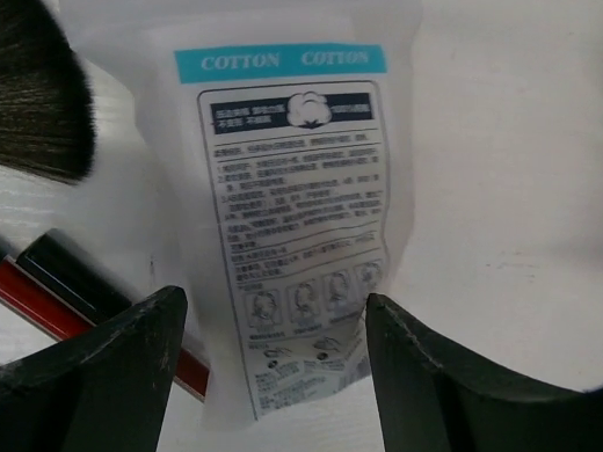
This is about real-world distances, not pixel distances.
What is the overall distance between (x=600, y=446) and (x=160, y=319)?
107 millimetres

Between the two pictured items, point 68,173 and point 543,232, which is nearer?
point 68,173

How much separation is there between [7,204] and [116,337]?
81mm

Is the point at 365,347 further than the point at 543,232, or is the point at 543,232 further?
the point at 543,232

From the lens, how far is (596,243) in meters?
0.24

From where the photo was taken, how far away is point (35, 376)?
74 millimetres

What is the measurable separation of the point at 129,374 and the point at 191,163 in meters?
0.06

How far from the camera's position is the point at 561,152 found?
0.21m

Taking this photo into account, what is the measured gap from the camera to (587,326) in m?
0.25

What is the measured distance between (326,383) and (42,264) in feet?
0.33

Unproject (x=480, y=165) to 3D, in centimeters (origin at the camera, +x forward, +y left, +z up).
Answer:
(20.3, -7.9, 2.7)

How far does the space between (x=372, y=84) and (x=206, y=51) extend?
0.159ft

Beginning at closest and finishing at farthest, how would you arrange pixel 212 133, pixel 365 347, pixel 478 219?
pixel 212 133
pixel 365 347
pixel 478 219

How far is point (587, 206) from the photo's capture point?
22.9 cm

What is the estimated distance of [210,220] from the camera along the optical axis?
12.5cm

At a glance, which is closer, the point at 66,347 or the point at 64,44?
the point at 66,347

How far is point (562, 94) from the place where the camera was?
20.6 cm

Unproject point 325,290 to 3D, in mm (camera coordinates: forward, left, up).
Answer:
(137, -7, -19)

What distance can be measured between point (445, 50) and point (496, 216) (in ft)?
0.26

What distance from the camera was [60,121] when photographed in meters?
0.14

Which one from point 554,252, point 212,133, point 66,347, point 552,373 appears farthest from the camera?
point 552,373

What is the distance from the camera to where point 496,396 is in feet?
0.20

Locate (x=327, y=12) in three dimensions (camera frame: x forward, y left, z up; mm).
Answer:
(139, -8, 64)
